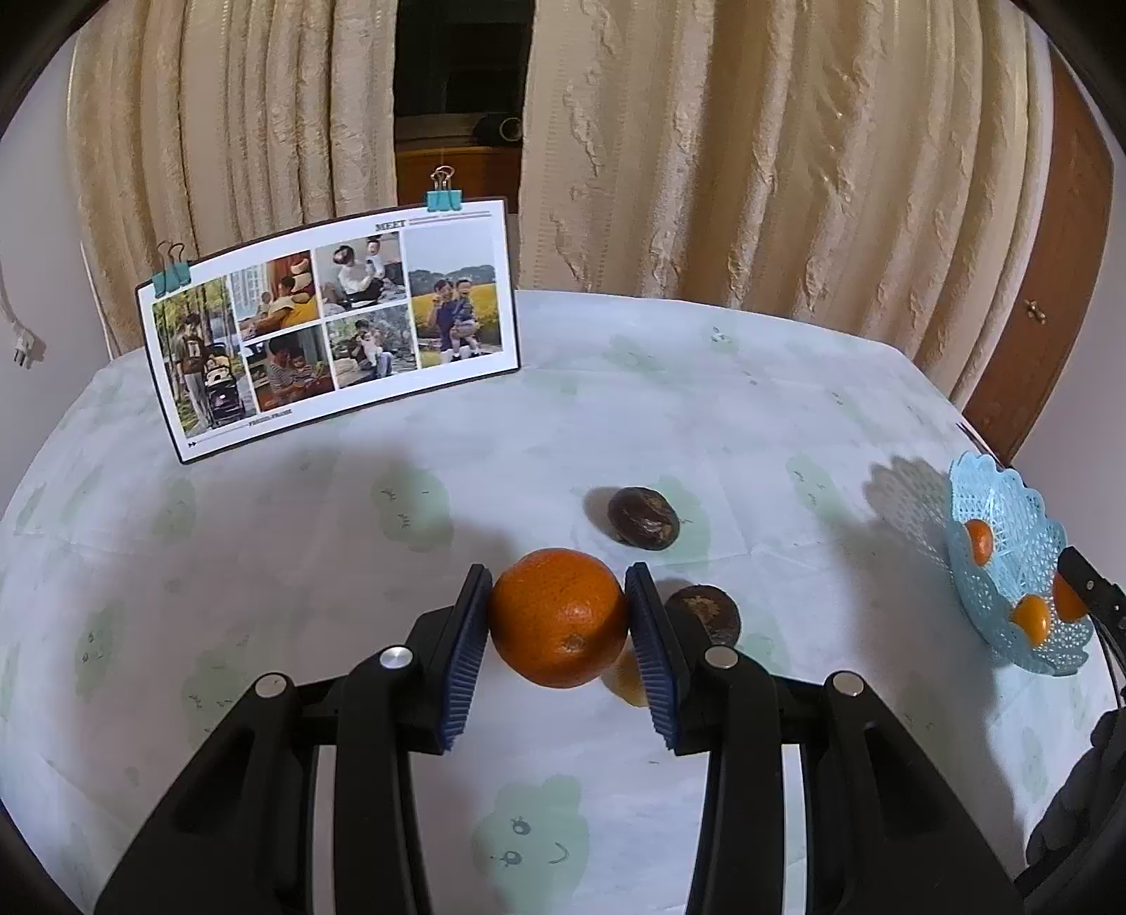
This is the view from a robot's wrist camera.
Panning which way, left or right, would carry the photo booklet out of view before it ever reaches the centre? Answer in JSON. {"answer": "right"}
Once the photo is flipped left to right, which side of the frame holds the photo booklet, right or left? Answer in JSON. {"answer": "right"}
